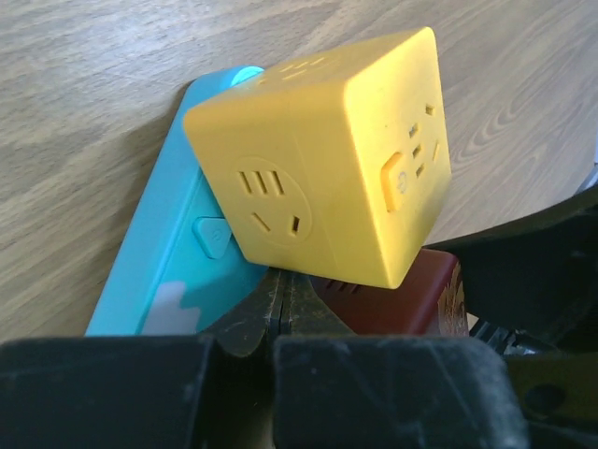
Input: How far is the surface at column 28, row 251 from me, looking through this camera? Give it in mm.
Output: About 128 mm.
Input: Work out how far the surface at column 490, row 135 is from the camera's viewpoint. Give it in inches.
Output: About 12.5 in.
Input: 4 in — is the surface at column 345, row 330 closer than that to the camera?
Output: Yep.
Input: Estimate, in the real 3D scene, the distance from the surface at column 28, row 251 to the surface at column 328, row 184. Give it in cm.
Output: About 11.2 cm.
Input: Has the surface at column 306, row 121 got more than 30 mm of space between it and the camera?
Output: Yep.
